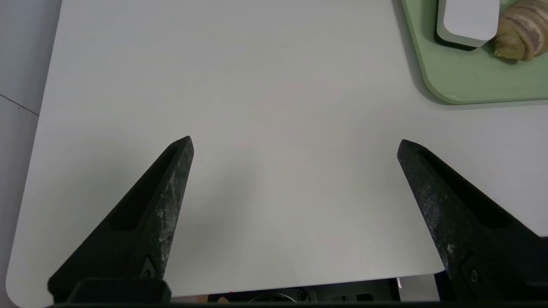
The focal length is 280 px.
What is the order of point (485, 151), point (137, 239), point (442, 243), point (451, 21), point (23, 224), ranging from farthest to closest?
point (451, 21)
point (485, 151)
point (23, 224)
point (442, 243)
point (137, 239)

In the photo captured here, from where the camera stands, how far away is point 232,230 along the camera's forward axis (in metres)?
0.258

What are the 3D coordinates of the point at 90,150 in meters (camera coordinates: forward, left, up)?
(0.280, 0.187, 0.006)

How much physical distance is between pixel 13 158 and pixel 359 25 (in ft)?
1.332

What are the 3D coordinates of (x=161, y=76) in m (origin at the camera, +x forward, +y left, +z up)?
(0.308, 0.125, 0.089)

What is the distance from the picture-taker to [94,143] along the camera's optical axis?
282 millimetres

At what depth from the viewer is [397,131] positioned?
0.292m

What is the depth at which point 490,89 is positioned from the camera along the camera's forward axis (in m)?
0.308

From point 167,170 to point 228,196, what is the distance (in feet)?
0.574

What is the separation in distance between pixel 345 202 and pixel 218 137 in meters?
0.143

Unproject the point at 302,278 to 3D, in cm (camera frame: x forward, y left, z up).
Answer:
(24.6, -2.6, -11.0)

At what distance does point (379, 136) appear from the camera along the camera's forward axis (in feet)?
0.951

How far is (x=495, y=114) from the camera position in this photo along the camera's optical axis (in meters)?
0.300

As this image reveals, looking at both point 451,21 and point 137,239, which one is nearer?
point 137,239

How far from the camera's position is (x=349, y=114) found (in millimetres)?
298

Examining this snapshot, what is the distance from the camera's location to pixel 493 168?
0.920ft

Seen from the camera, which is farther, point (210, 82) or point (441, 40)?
point (441, 40)

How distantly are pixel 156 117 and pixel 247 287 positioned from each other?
7.62 inches

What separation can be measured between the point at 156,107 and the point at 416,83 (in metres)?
0.290

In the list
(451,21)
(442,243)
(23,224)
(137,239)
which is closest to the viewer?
(137,239)

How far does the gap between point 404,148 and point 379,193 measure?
16.5cm

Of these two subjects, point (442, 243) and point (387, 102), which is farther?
point (387, 102)

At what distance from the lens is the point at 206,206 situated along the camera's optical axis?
264 millimetres
